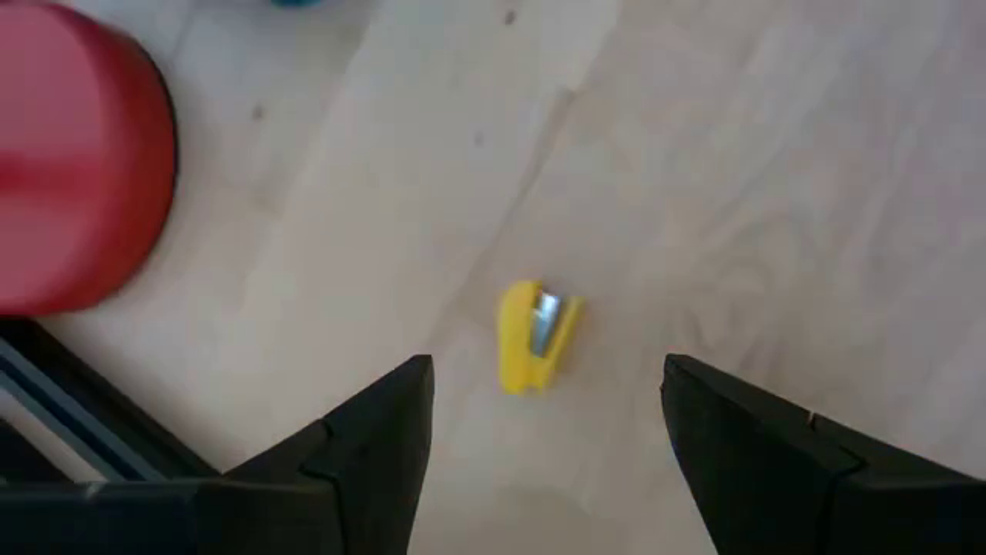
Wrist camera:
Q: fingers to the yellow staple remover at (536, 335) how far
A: Something like 0.056m.
